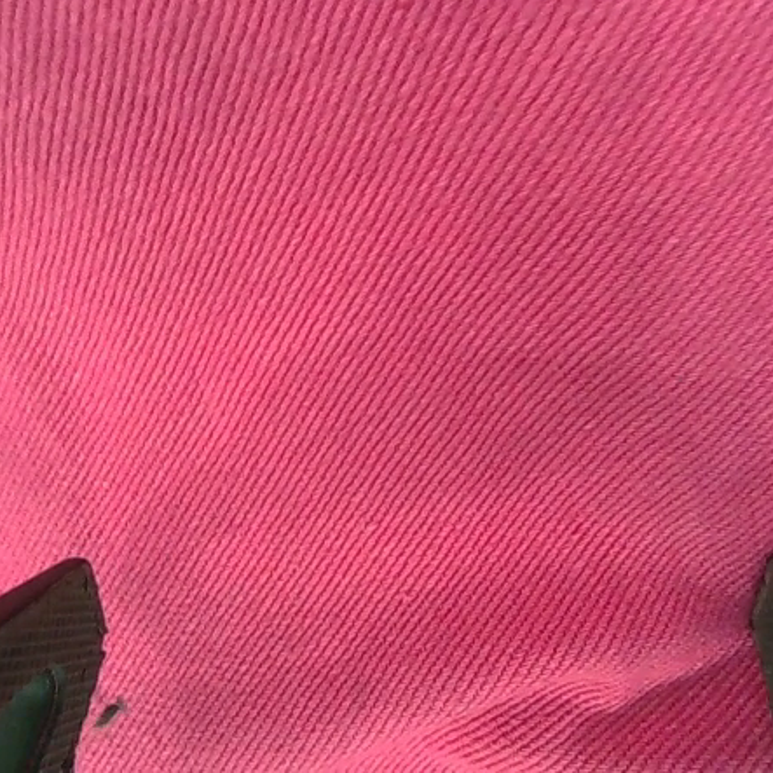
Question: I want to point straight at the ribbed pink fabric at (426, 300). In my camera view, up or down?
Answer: Up.

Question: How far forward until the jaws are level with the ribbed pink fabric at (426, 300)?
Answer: 0.016 meters.

